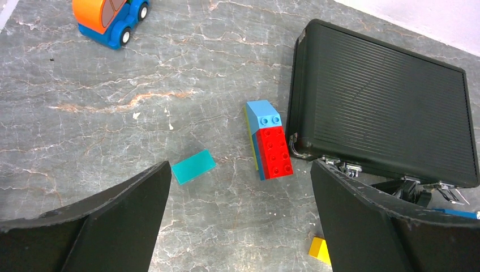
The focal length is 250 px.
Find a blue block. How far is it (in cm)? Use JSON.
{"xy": [262, 113], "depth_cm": 32.0}
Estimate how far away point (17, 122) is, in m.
0.29
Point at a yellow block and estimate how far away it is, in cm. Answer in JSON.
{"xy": [318, 252], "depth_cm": 31.9}
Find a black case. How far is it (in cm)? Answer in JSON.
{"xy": [378, 114], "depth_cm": 34.5}
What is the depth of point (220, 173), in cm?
33.3
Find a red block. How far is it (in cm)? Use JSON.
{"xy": [270, 135], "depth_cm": 31.2}
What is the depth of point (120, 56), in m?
0.34
